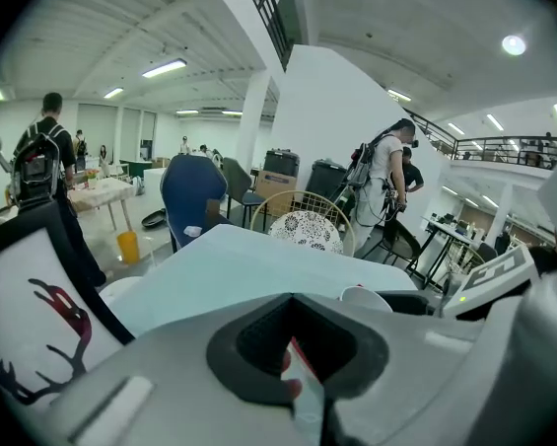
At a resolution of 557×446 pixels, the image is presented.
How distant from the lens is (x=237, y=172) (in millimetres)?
1272

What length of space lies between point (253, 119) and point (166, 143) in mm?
4095

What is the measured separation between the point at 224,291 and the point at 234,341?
0.217 meters

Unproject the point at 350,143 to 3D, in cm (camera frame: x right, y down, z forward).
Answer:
(132.2, -148.5, 238.4)

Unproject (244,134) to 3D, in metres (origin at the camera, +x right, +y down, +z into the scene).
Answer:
(-0.532, -1.355, 2.079)

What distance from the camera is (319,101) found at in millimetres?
2271

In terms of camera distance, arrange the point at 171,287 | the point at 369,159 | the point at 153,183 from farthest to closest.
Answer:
the point at 153,183 → the point at 369,159 → the point at 171,287

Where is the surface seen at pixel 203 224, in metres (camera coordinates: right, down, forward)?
(-0.448, 0.010, 0.849)

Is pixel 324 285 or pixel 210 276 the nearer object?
pixel 210 276

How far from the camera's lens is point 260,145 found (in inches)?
175.95

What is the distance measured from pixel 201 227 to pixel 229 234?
0.526 meters

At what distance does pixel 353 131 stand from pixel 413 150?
133.3 cm

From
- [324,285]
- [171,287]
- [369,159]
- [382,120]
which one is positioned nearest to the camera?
[171,287]

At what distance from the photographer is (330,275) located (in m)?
0.328

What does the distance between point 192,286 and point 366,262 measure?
1.442 feet

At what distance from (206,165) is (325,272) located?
3.175 ft

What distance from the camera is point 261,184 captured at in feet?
7.248

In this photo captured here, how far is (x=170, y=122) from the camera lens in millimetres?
3889

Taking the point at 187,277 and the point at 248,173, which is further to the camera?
the point at 248,173

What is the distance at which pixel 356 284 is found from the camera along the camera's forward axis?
309 mm

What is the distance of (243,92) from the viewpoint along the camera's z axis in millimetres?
3006

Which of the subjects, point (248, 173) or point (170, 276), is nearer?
point (170, 276)

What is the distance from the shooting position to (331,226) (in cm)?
80.3
